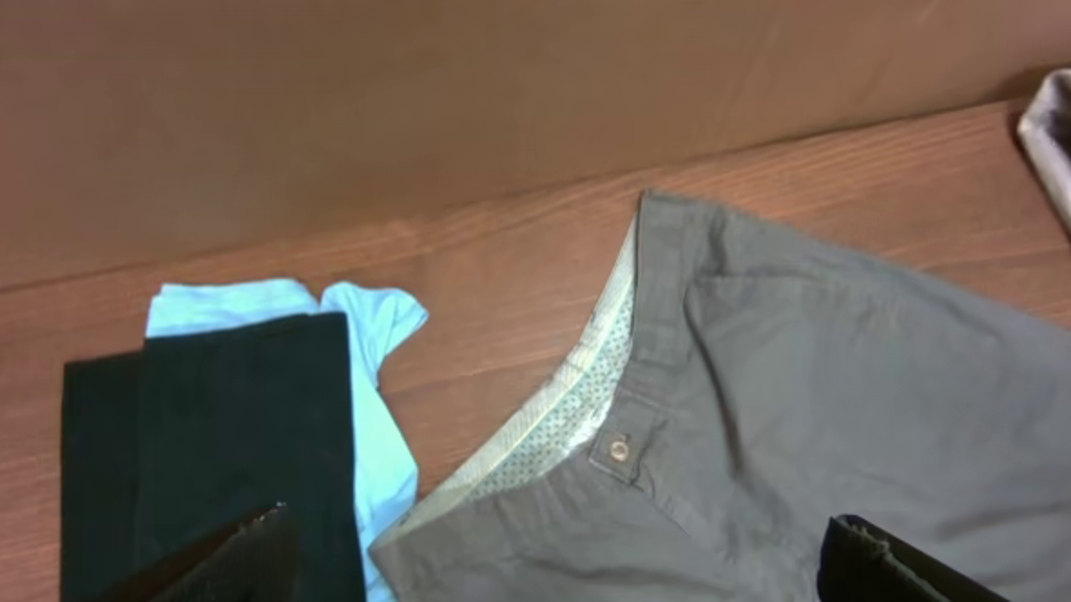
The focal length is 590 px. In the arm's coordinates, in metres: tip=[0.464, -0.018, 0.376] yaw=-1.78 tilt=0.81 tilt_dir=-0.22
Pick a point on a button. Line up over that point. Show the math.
Button: at (618, 450)
Spot straight below the gripper: (553, 541)
Offset right in the picture ≈ 0.052 m
Offset up in the picture ≈ 0.070 m
Picture right, in the arm's axes = (cos(yaw), sin(yaw)) = (cos(-1.78), sin(-1.78)) = (-0.208, -0.978)
Picture up, in the arm's axes = (-sin(yaw), cos(yaw)) = (0.978, -0.208)
Move = offset right · picture right + offset up · picture up = 0.052 · (-0.208, -0.978) + 0.070 · (0.978, -0.208) = (0.058, -0.065) m
Goal = tip + move = (0.464, -0.018) + (0.058, -0.065) = (0.522, -0.083) m
Distance to move = √(0.058² + (-0.065)²) = 0.087 m
Lined up before the move (within 0.02 m)? 0.087 ≥ 0.02, so no
